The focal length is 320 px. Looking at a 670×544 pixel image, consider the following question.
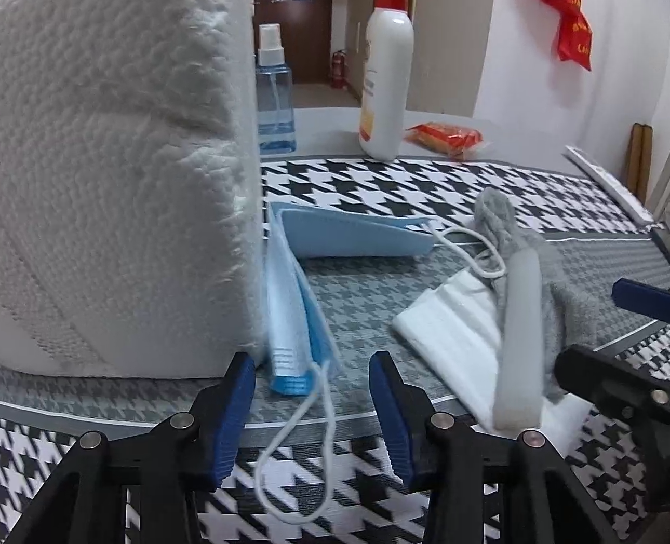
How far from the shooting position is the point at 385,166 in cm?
28.4

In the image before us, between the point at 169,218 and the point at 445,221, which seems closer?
the point at 169,218

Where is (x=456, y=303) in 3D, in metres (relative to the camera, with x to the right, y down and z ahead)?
(0.065, 0.017, 0.162)

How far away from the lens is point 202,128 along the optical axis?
0.060 metres

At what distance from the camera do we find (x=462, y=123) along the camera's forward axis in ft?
1.333

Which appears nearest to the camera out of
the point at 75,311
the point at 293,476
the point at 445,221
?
the point at 75,311

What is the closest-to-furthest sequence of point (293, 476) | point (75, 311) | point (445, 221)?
point (75, 311)
point (293, 476)
point (445, 221)

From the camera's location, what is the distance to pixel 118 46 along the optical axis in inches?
1.48

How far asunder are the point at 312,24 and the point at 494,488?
3841mm

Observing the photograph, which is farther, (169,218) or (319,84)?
(319,84)

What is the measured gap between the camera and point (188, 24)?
41 mm

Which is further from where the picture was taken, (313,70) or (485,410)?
(313,70)

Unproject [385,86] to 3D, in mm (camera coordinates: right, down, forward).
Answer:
(45, -157, 237)

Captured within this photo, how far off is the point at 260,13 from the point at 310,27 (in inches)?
22.60

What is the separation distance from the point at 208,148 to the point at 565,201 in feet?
1.207

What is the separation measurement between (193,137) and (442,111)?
5.467 ft

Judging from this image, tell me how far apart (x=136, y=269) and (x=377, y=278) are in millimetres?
135

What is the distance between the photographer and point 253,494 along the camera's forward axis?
0.101m

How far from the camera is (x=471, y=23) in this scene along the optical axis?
0.971 m

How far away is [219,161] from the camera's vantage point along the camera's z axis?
67 mm

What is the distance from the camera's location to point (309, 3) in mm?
2525

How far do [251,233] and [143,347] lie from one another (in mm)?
65

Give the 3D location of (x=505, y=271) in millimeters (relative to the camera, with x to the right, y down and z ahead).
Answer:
(104, 0, 175)
